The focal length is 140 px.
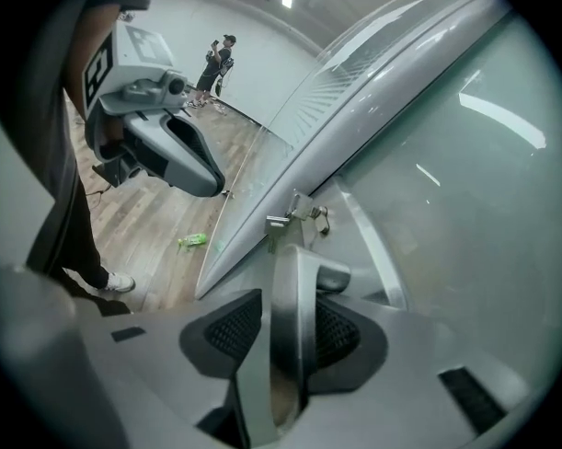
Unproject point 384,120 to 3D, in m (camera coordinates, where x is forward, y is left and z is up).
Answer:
(0.116, -0.122, 0.122)

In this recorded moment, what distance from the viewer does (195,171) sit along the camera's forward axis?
0.759 ft

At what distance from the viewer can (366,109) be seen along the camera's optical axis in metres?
0.115

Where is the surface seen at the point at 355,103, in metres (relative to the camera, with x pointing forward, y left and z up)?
(0.117, -0.086, 0.139)

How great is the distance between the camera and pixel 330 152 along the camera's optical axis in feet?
0.524

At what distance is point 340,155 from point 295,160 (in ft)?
0.211

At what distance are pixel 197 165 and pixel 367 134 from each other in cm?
28.6

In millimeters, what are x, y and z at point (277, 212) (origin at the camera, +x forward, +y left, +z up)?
(238, 6, 20)

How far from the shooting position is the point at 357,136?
13.9 centimetres

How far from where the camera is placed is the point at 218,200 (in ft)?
4.530

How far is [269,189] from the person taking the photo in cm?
23.6

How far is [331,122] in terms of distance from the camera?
0.145 m

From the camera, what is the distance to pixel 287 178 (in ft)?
0.655

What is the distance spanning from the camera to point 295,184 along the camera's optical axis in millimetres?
199
